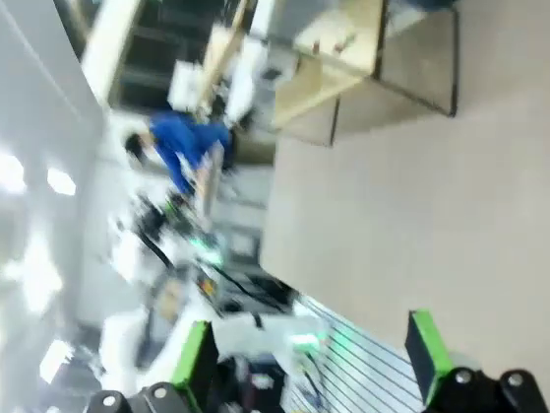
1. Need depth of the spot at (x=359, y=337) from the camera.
83.7 centimetres
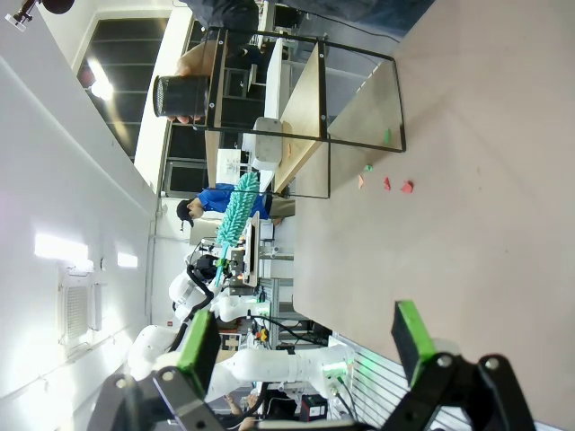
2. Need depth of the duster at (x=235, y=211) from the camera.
109.7 centimetres
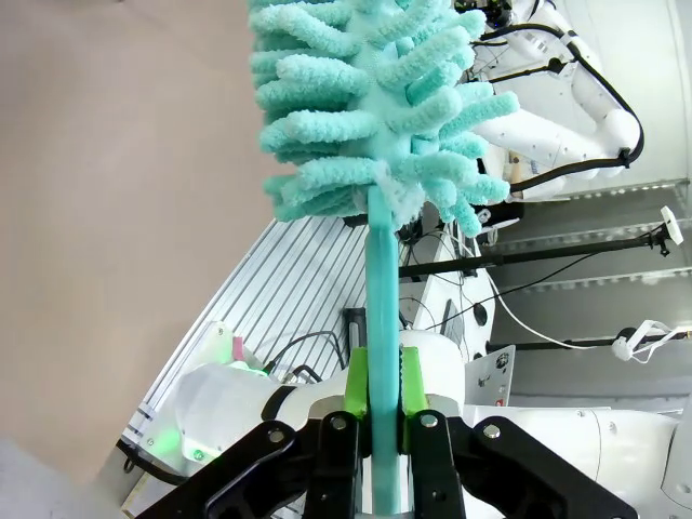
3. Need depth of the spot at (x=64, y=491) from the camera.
25.9 centimetres
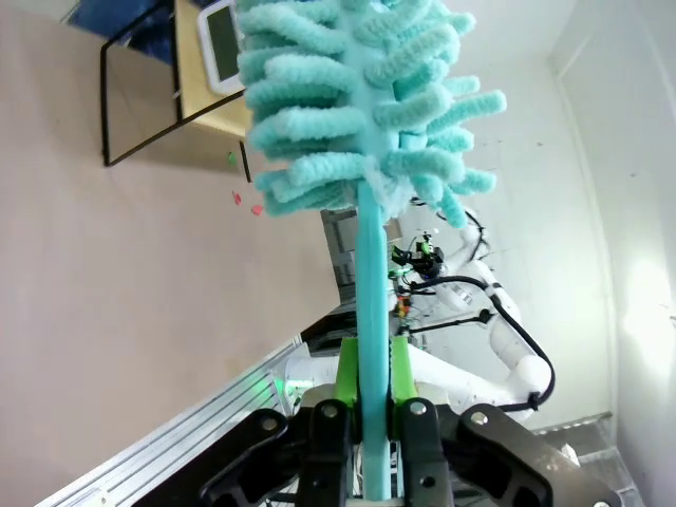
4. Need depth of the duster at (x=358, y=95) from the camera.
10.4 centimetres
